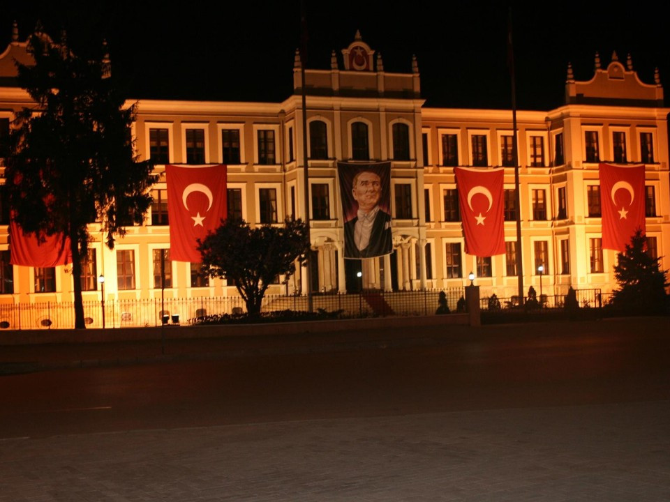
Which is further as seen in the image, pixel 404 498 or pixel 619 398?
pixel 619 398

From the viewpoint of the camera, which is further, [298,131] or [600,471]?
[298,131]

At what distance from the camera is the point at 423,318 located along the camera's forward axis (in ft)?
112

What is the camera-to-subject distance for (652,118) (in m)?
54.8

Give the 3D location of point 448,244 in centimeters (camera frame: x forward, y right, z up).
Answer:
(5362, 707, 41)

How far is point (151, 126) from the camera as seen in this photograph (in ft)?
158

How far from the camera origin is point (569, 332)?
30.7 meters

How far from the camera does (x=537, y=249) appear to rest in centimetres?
5456

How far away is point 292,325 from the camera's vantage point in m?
32.3

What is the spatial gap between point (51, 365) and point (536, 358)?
12.9m

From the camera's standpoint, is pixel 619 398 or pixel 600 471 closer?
pixel 600 471

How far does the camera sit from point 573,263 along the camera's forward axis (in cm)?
5266

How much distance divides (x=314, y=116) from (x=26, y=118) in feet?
54.0

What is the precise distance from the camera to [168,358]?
24.9 metres

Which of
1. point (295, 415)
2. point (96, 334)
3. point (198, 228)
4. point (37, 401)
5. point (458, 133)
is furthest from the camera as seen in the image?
point (458, 133)

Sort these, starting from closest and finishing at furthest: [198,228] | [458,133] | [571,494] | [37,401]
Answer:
1. [571,494]
2. [37,401]
3. [198,228]
4. [458,133]

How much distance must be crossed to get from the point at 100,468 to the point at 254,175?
41.3 m

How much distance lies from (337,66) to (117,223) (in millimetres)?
17154

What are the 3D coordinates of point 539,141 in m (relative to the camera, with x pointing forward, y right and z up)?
(54.87, 13.06, 6.97)

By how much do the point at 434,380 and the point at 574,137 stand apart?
1540 inches

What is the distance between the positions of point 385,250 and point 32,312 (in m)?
18.5

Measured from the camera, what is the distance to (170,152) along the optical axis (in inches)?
1908

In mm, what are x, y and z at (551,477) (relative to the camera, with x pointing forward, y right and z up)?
(8102, 2034, -2139)
